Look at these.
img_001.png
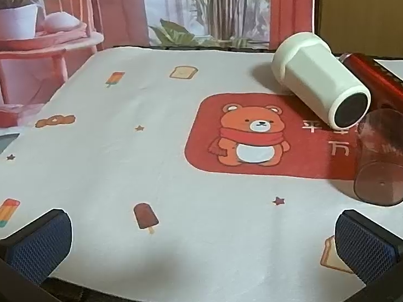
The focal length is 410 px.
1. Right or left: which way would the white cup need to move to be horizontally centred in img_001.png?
Left.
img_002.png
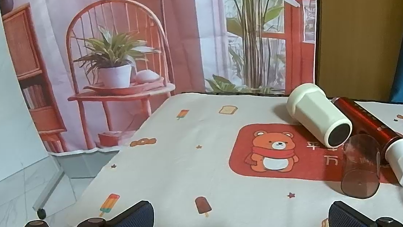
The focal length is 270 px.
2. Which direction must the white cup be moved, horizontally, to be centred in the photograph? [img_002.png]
Left.
